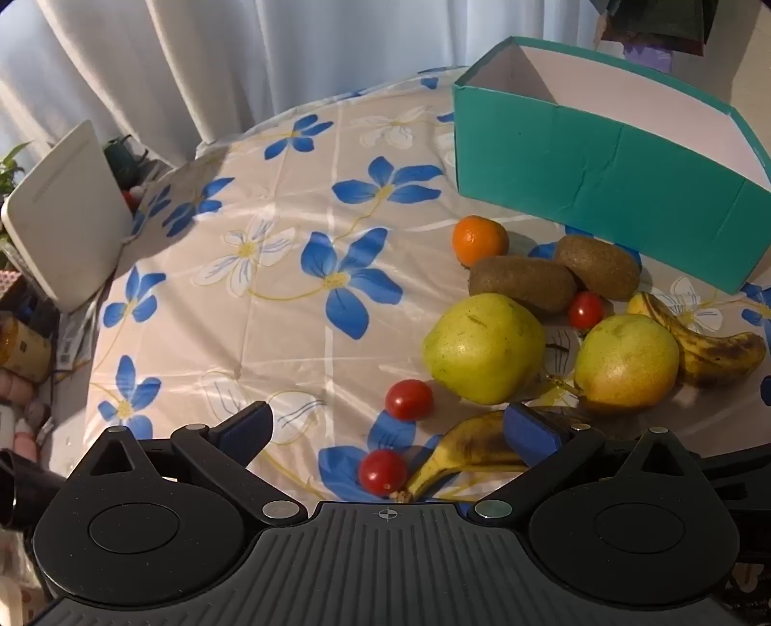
Query: Which way does the banana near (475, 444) have to go in the picture to reach the box near (606, 146)? Up or down?
Result: up
Query: Which is it in the photo: is the box near (606, 146) to the left or to the right of the small red fruit near (381, 470)?
Result: right
Query: Fingers open to 3 centimeters. Is the pear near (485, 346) too wide for them?
Result: yes
Query: Vertically in the frame, which direction is the small red fruit near (381, 470) from the box near (606, 146): down or up?
Result: down
Query: If someone slid the banana over to the pear, would it travel up or down in the frame?
Result: up
Query: Which direction, right or left, would a robot push the box near (606, 146) to get it to the banana?
Result: left
Query: So in this shot, is the pear right or left of the box near (606, 146)?
Result: left
